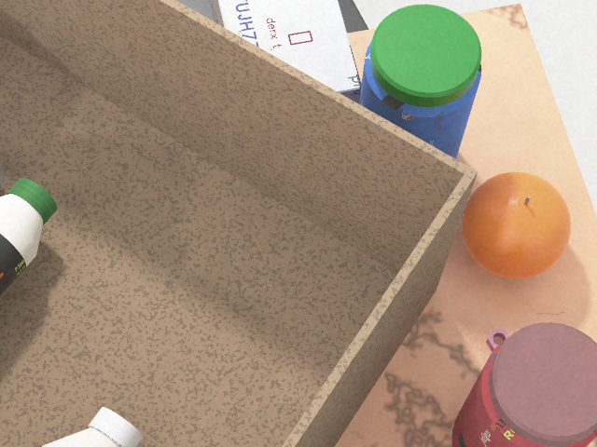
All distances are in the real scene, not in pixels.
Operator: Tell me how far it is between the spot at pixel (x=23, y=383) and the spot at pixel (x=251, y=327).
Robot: Around 146 mm
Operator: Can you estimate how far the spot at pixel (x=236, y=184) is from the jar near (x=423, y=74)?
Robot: Around 173 mm
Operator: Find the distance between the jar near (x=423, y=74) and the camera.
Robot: Around 674 mm
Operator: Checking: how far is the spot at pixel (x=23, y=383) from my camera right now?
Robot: Around 729 mm
